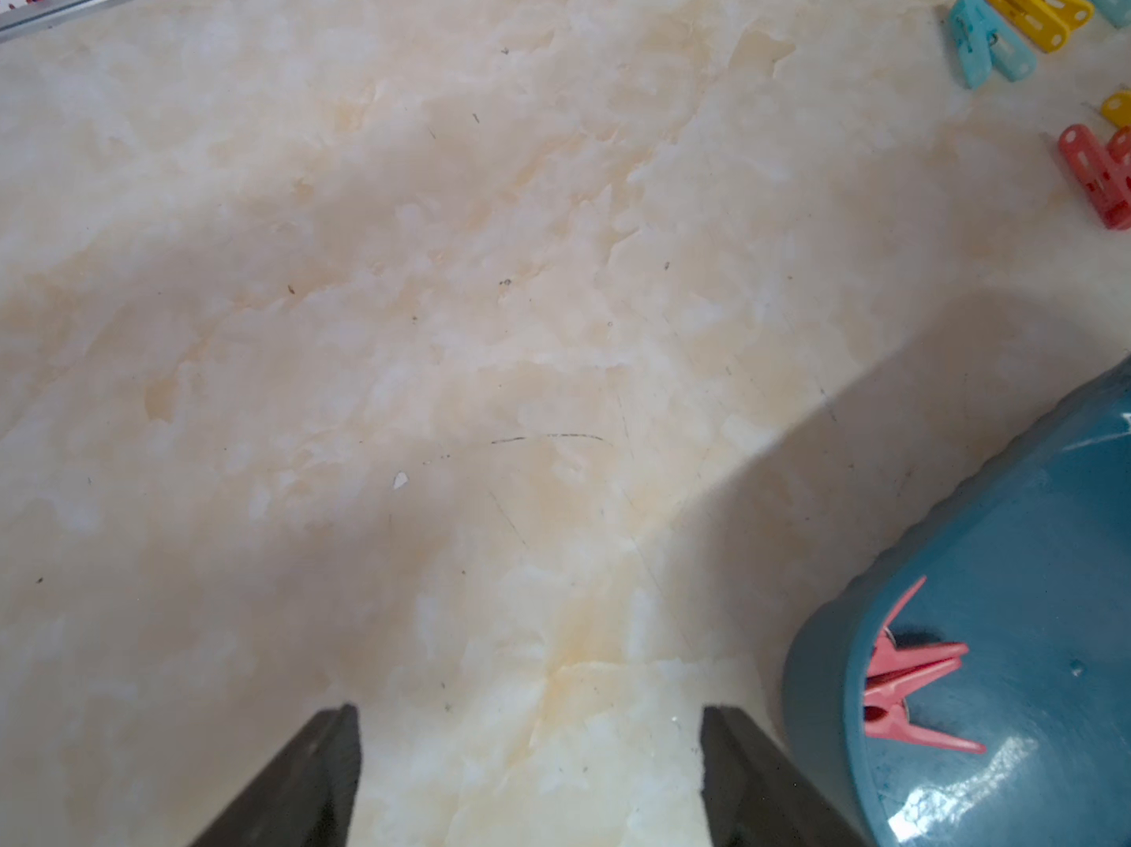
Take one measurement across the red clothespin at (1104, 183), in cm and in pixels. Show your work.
Actual span ≈ 4.2 cm
Endpoints: (1099, 140), (1110, 229)
Apparent span = √((1110 - 1099)² + (229 - 140)²) = 90 px
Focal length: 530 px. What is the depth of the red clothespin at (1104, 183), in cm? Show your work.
Depth = focal length · actual span / apparent span = 530 · 4.2 / 90 = 24.7 cm
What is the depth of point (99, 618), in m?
0.198
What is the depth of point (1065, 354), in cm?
24.2
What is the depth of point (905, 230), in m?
0.261
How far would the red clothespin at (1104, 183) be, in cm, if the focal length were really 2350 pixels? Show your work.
Depth = focal length · actual span / apparent span = 2350 · 4.2 / 90 = 109.7 cm
